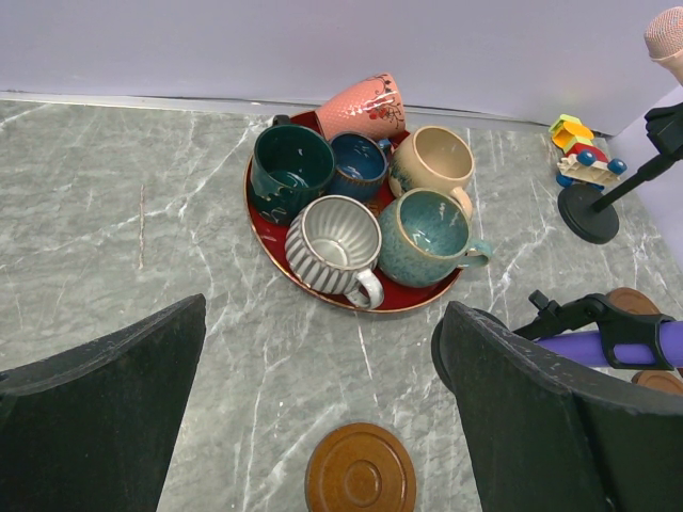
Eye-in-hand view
> Straight-line distance, the spot at pixel (59, 235) to the spot at pixel (98, 246)?
A) 4 centimetres
B) 6 centimetres
A
> Straight-line distance, the spot at pixel (346, 364) to the spot at pixel (510, 52)?
A) 186 centimetres
B) 27 centimetres
C) 52 centimetres
D) 98 centimetres
C
> Straight-line distance, the spot at pixel (329, 140) to the spot at pixel (556, 150)?
A) 47 centimetres
B) 135 centimetres
C) 95 centimetres
D) 67 centimetres
A
> how far away is the spot at pixel (247, 226) from the camera in this shot
A) 28 centimetres
B) 49 centimetres
B
> Say the depth of the spot at pixel (510, 52).
A) 42 centimetres
B) 91 centimetres
C) 134 centimetres
D) 62 centimetres
D
